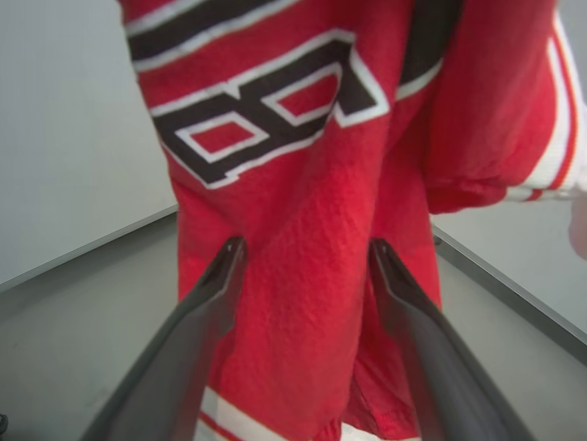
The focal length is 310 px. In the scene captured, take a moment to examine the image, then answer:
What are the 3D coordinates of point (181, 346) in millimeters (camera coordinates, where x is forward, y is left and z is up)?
(69, 25, -29)

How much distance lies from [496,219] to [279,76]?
1.875ft

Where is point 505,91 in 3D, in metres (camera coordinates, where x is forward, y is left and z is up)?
(0.069, -0.049, 0.030)

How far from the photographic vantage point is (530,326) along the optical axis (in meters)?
0.58

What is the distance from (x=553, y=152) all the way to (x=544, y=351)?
66.9cm

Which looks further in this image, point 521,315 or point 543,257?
point 521,315

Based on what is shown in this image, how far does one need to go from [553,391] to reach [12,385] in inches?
33.59

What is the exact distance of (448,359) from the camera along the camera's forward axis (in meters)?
0.06

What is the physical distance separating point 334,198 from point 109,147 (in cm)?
47.4

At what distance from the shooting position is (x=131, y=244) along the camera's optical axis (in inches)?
24.83

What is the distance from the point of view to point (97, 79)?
1.265ft

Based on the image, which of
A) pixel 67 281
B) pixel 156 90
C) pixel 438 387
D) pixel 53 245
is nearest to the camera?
pixel 438 387

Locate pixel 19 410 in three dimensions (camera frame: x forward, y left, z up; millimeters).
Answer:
(380, 359, -249)

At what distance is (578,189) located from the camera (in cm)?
9.0

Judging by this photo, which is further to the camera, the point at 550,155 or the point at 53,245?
the point at 53,245

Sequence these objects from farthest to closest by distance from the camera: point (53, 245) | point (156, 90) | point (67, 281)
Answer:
point (67, 281)
point (53, 245)
point (156, 90)

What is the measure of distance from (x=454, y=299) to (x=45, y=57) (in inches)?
29.75

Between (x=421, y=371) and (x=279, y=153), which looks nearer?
(x=421, y=371)

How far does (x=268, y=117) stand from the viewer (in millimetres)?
89

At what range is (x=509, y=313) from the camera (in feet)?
1.95

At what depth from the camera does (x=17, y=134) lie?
36.1 centimetres

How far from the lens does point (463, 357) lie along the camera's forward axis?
0.06 meters

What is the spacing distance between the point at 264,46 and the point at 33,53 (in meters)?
0.40
